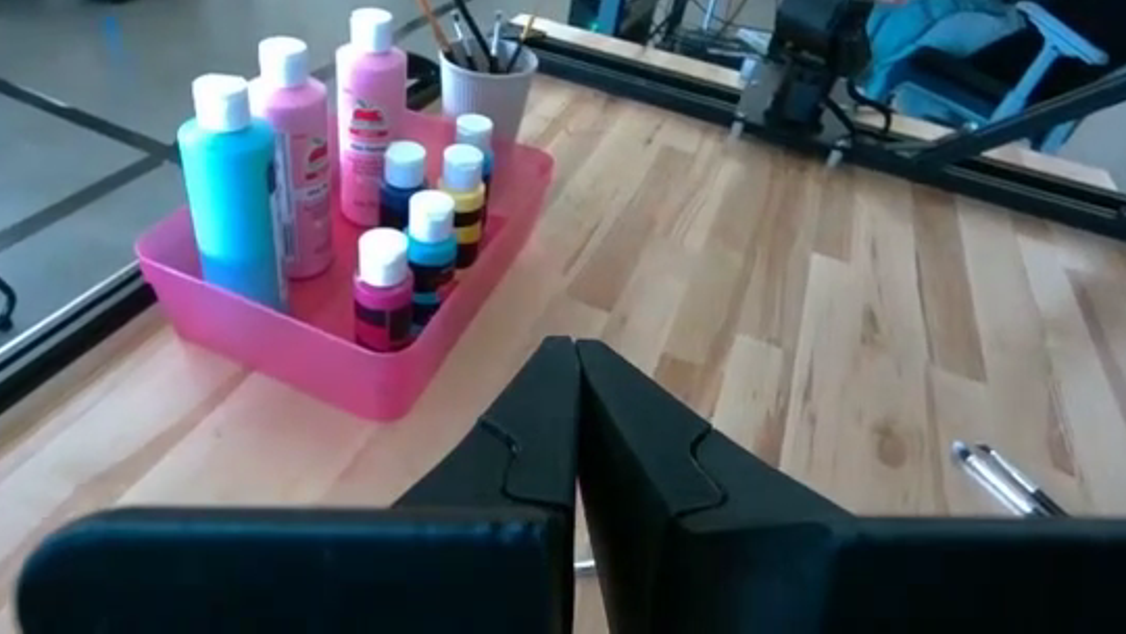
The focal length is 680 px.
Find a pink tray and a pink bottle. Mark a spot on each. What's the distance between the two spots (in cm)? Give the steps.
Pink tray: pixel (295, 345), depth ≈ 37.5 cm
Pink bottle: pixel (286, 90), depth ≈ 40.8 cm
Difference across the image ≈ 15.1 cm
Depth difference = 40.8 - 37.5 = 3.3 cm
Total distance = √(difference across the image² + depth difference²) = √(15.1² + 3.3²) = 15.5 cm
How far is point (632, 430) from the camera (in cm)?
7.4
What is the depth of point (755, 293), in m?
0.537
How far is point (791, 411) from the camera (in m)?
0.441
